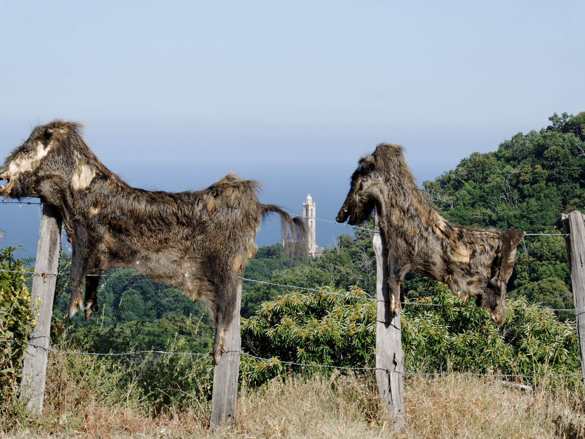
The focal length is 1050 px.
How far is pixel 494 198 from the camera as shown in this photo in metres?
71.4

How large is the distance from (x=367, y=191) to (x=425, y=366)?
4722 mm

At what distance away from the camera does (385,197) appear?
7267mm

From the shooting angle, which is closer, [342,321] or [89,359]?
[89,359]

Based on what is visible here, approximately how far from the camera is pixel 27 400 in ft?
23.2

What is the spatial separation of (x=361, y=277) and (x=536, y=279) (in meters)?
12.3

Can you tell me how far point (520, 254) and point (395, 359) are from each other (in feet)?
172

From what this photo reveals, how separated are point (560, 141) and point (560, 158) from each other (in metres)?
2.84

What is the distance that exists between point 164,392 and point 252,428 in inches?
46.5

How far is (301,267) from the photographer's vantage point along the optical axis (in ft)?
191

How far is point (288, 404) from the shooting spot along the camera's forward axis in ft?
25.7

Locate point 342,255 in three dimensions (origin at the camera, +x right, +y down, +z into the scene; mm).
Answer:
(3084, 2235, 64505)

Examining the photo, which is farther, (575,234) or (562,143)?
(562,143)

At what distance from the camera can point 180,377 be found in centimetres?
983

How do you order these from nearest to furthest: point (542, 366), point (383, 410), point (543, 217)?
point (383, 410) → point (542, 366) → point (543, 217)

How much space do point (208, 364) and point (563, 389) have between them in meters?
4.48

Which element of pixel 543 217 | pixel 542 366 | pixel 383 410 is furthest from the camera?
pixel 543 217

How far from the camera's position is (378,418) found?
7243 mm

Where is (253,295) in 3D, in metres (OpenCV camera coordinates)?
(-1.88, 3.70, 50.90)

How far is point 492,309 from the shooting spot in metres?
7.47

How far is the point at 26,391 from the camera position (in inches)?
282

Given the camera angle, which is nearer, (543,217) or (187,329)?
(187,329)

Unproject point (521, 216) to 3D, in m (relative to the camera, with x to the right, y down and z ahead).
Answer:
(14.26, -0.16, 65.52)
